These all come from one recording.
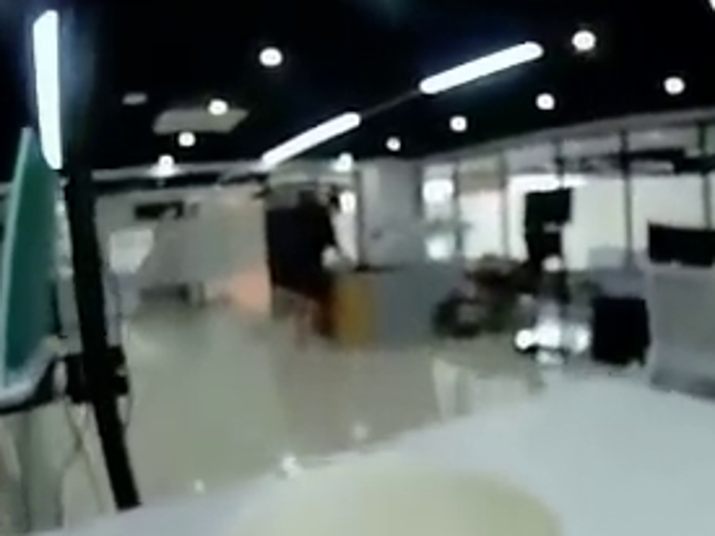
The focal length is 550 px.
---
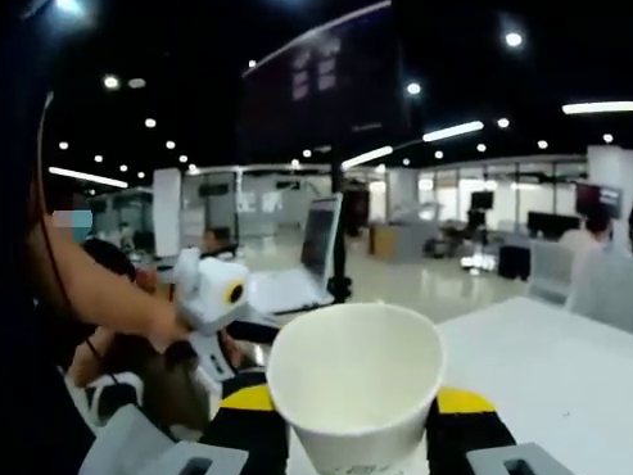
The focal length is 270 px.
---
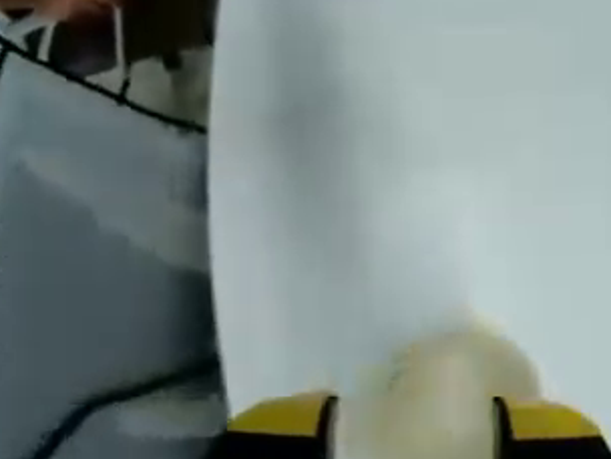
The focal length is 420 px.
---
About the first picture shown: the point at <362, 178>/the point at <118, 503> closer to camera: the point at <118, 503>
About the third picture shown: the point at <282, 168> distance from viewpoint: 0.30m
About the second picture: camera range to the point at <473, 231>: 4.79m
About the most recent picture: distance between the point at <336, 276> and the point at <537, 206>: 0.14m
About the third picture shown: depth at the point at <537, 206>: 0.25m
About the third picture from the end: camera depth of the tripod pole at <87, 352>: 0.60m
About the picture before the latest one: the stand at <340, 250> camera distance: 0.77m
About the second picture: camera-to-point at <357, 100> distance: 0.53m
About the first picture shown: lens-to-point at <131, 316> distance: 5.66m
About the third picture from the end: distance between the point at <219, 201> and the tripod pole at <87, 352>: 5.52m
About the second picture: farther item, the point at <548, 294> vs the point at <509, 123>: the point at <509, 123>
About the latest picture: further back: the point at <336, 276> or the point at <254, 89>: the point at <254, 89>
